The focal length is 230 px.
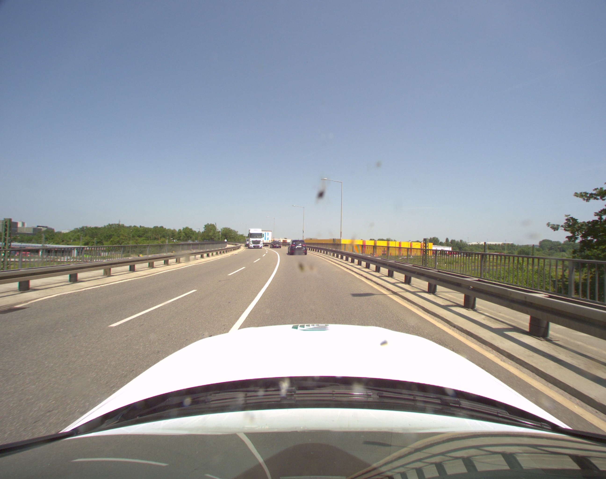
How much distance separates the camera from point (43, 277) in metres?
6.66

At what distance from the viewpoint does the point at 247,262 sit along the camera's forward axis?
51.4 feet

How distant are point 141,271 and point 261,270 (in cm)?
550

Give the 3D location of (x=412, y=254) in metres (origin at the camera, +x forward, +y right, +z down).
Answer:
(12.27, 5.68, 0.86)

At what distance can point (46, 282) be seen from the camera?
739 cm

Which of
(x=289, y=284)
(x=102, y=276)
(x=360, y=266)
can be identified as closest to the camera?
(x=289, y=284)

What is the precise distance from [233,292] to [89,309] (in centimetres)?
313

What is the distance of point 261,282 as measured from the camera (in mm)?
8015

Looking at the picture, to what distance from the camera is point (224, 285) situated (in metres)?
7.64

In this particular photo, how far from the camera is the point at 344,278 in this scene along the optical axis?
888 cm

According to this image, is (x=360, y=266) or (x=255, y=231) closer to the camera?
(x=360, y=266)

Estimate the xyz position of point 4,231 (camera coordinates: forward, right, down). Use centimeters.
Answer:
(2181, -2914, -61)

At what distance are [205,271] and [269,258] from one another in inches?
317

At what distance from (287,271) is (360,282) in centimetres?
407

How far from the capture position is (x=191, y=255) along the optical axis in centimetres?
1579

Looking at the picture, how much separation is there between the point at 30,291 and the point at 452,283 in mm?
11038

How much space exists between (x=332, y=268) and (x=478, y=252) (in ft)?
20.5

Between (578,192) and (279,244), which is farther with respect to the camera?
(279,244)

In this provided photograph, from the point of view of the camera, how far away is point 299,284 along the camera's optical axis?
24.7 ft

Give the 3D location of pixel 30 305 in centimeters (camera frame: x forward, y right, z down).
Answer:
(559, -681, 163)

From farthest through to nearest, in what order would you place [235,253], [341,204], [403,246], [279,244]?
[279,244], [341,204], [235,253], [403,246]

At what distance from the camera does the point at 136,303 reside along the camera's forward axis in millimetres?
5526

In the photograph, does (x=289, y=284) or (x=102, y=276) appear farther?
(x=102, y=276)
